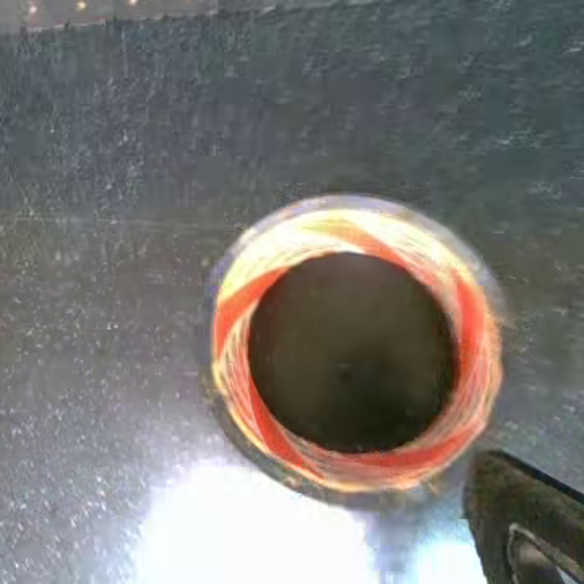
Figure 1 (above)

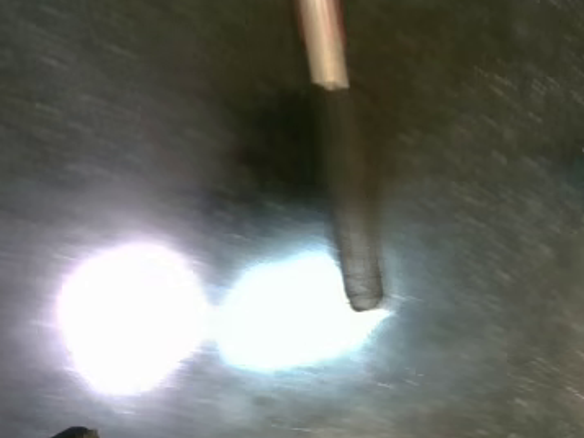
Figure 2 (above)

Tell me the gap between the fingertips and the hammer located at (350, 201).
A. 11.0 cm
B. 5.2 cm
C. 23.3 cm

A

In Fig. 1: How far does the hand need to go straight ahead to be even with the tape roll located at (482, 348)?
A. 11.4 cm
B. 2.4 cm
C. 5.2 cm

C

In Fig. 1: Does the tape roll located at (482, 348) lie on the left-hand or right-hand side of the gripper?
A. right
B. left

A

